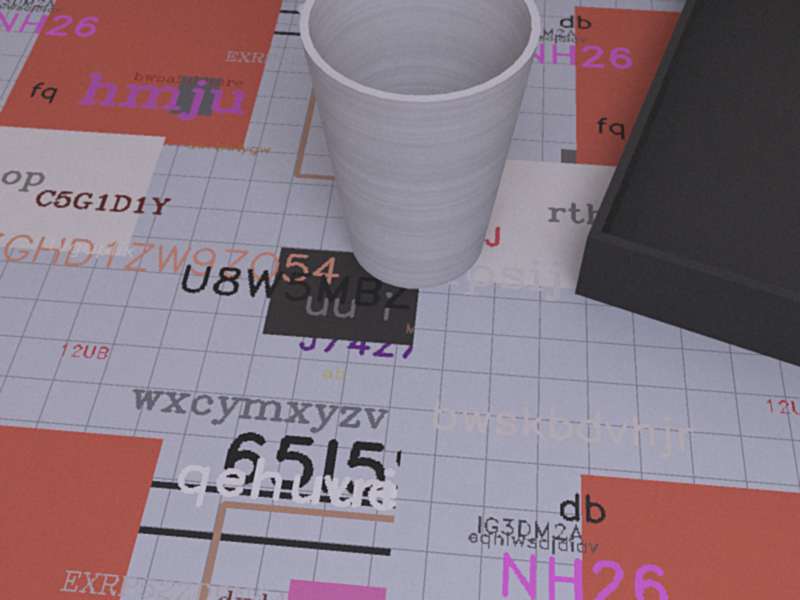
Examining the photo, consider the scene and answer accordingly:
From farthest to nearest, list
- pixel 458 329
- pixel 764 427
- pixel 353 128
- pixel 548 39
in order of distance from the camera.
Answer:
pixel 548 39 > pixel 458 329 > pixel 764 427 > pixel 353 128

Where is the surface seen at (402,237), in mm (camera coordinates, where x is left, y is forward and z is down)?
(-1, 390, -24)

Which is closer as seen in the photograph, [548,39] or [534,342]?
[534,342]

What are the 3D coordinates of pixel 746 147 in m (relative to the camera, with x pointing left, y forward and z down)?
(-0.162, 0.467, -0.071)

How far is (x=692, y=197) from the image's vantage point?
0.448 meters

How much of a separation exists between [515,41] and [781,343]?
0.157 m

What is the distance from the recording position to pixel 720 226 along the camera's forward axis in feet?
1.436

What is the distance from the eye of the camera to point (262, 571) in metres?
0.347

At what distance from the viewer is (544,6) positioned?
1.762ft

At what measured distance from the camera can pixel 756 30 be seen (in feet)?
1.703

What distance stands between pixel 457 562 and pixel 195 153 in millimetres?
233

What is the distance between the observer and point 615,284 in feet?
1.327

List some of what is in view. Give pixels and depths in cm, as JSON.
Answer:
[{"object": "cup", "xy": [418, 145], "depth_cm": 34.1}]

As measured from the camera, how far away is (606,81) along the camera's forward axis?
0.500m

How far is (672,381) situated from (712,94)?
17.1 centimetres

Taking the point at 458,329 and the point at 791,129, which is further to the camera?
the point at 791,129

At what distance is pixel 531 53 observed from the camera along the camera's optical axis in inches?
13.25

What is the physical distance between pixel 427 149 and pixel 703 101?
0.671ft
